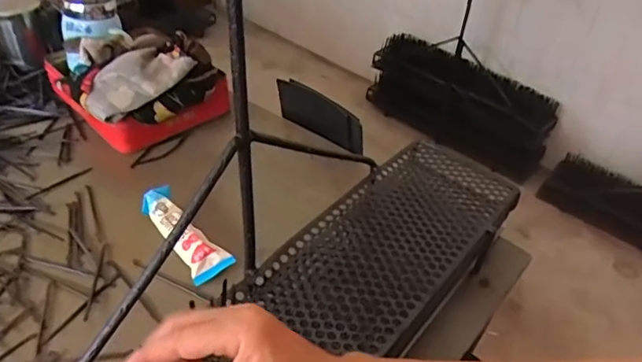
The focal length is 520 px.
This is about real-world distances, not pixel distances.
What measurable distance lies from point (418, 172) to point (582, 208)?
108.2 centimetres

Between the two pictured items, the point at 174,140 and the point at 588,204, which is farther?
the point at 588,204

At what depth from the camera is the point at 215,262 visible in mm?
574

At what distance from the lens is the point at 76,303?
53.3 cm

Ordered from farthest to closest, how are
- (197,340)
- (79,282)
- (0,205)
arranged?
(0,205)
(79,282)
(197,340)

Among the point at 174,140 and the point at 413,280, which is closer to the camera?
the point at 413,280

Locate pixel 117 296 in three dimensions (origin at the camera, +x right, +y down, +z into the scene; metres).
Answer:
(-0.217, 0.123, 0.553)

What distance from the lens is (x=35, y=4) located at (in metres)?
0.874

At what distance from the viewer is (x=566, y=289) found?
1.347 metres

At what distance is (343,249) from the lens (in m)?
0.515

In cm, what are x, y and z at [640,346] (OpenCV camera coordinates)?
(79.1, 41.1, 128.9)

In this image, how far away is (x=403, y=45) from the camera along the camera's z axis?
5.617 ft

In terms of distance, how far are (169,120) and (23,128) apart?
226 millimetres

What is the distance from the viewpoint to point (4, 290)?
0.538 meters

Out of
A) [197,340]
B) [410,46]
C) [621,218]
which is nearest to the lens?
[197,340]

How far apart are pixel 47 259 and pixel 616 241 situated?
1471mm

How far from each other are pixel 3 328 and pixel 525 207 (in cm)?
143.5

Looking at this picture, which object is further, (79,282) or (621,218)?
(621,218)

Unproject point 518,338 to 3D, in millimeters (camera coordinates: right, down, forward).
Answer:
(475, 380, 1252)

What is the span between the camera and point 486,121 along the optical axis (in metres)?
1.682

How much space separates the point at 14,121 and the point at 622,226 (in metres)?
1.486

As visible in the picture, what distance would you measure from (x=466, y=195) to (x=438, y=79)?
3.523 ft

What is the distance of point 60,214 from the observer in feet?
2.074
